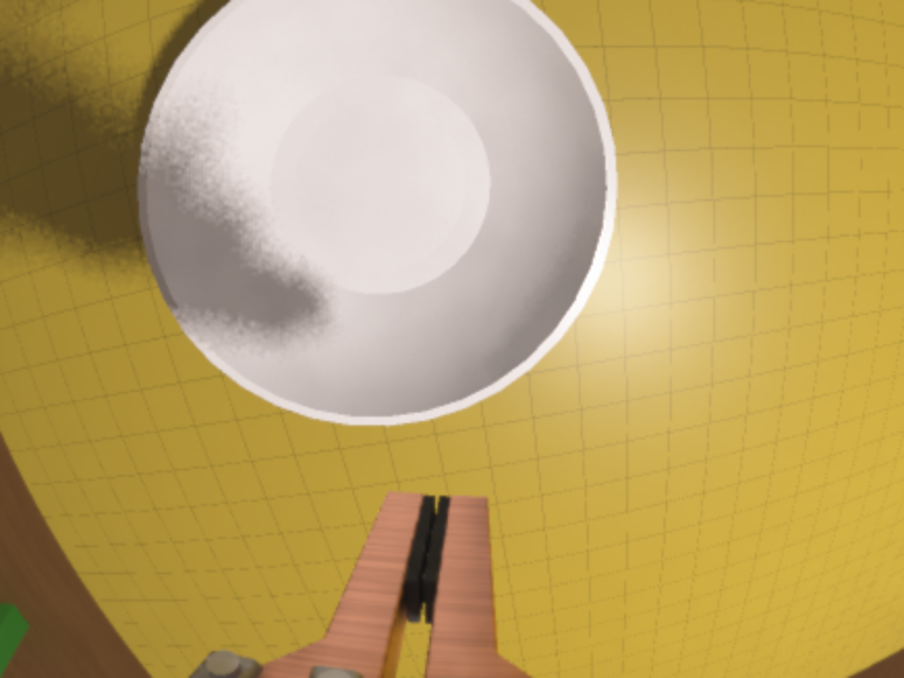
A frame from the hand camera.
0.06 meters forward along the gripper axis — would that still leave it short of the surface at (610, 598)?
yes

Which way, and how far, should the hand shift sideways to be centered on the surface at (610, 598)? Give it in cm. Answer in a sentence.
The lateral offset of the surface at (610, 598) from the gripper fingertips is 7.0 centimeters to the right.

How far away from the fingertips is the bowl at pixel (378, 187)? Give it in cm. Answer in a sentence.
The distance from the fingertips to the bowl at pixel (378, 187) is 11.0 centimeters.

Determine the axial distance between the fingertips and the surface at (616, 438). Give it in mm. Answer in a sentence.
To be level with the surface at (616, 438), the gripper must still advance 109 millimeters.

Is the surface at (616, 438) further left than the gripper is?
no

